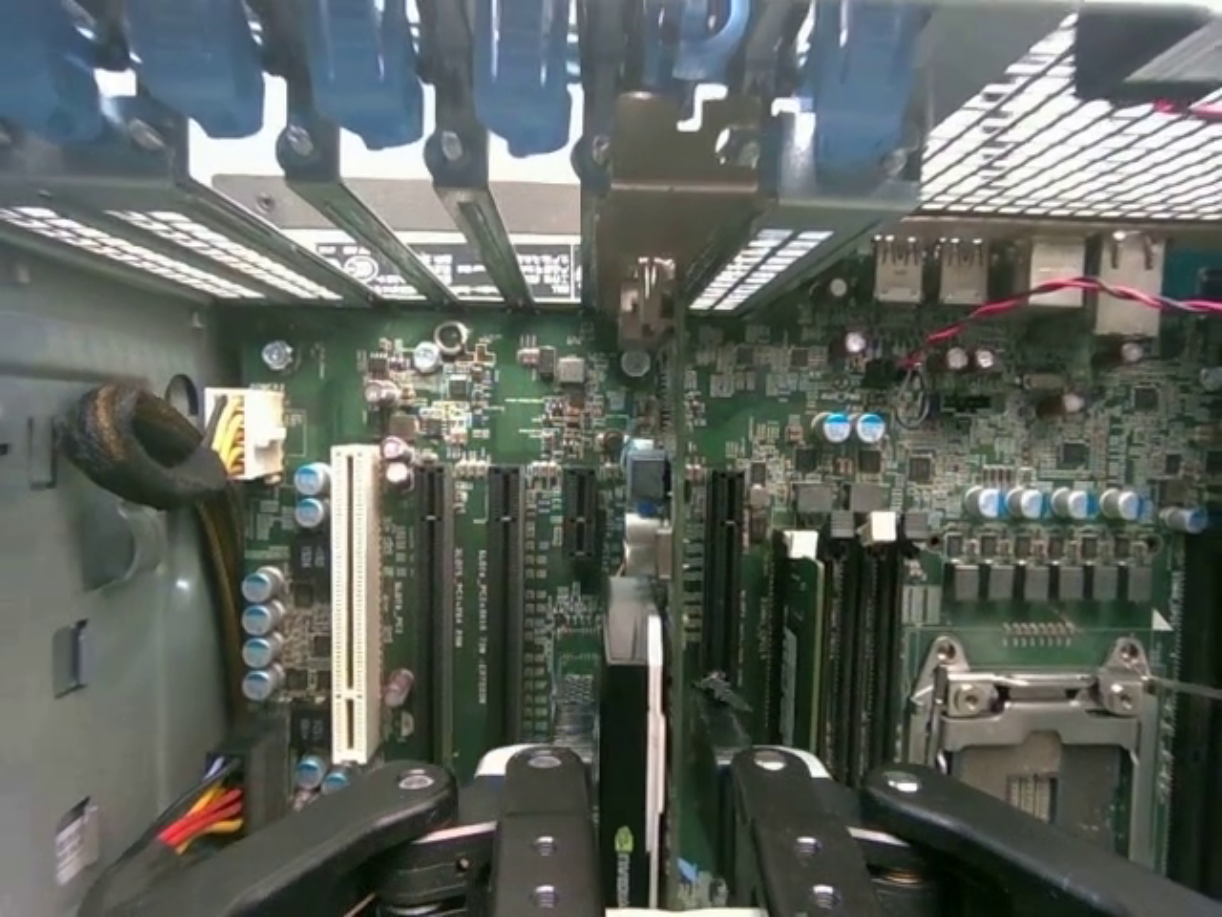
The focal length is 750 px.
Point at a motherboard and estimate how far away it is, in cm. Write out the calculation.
Location: (905, 539)
Opposite edges: (250, 625), (1182, 546)
Apparent span = sqrt((1182 - 250)^2 + (625 - 546)^2) = 935 px
True span ≈ 27.0 cm
Depth = focal length * true span / apparent span = 750 * 27.0 / 935 = 21.7 cm
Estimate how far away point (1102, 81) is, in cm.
8.5
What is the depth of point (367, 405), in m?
0.211
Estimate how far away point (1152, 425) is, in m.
0.219
